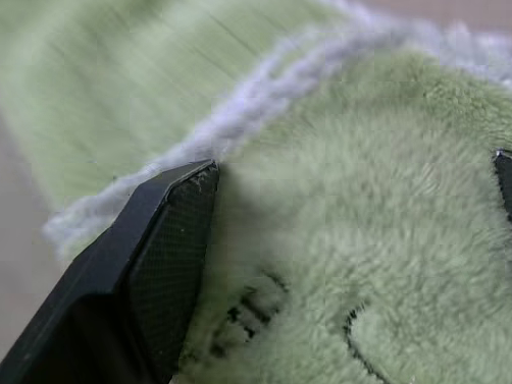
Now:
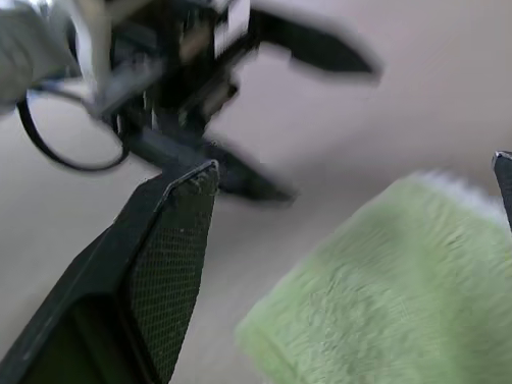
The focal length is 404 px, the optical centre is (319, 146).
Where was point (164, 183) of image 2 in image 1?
on the gripper
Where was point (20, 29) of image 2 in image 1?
out of view
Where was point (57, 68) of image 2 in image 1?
out of view
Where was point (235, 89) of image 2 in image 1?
out of view
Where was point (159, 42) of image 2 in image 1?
out of view
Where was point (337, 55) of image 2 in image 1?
out of view
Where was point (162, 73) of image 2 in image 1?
out of view
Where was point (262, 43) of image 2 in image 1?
out of view
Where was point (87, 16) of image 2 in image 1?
out of view
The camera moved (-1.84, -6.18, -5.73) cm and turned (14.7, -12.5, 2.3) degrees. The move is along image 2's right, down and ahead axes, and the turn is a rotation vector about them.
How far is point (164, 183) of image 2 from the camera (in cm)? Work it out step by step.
Match in image 1: it moves with the camera, so can't triangulate
Depth by eye: about 7.6 cm
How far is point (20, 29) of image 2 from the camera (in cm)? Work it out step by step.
Match in image 1: out of view, so can't triangulate
Depth by eye: about 21.7 cm
